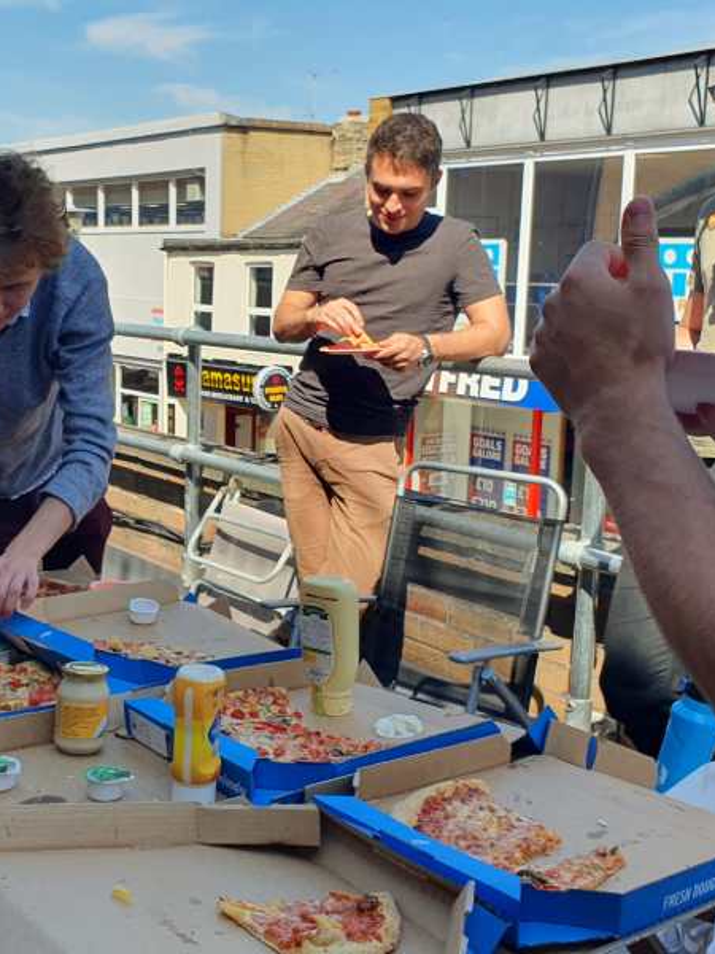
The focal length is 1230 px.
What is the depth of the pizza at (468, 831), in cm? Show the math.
Edge pixels: (418, 790), (548, 855)
Real size ~ 22.2 cm
Size in pixels = sqrt((548 - 418)**2 + (855 - 790)**2) = 145 px
Depth = focal length * real size / size in pixels = 1230 * 22.2 / 145 = 188.3 cm
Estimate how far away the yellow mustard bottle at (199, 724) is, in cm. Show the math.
Edge pixels: (199, 662), (190, 801)
Real size ~ 21.7 cm
Size in pixels = sqrt((199 - 190)**2 + (801 - 662)**2) = 139 px
Depth = focal length * real size / size in pixels = 1230 * 21.7 / 139 = 192.0 cm
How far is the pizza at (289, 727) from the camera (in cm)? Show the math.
Edge pixels: (224, 695), (379, 747)
Real size ~ 29.2 cm
Size in pixels = sqrt((379 - 224)**2 + (747 - 695)**2) = 163 px
Depth = focal length * real size / size in pixels = 1230 * 29.2 / 163 = 220.3 cm
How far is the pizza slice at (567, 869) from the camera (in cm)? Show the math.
Edge pixels: (527, 881), (624, 855)
Real size ~ 14.2 cm
Size in pixels = sqrt((624 - 527)**2 + (881 - 855)**2) = 100 px
Depth = focal length * real size / size in pixels = 1230 * 14.2 / 100 = 174.7 cm
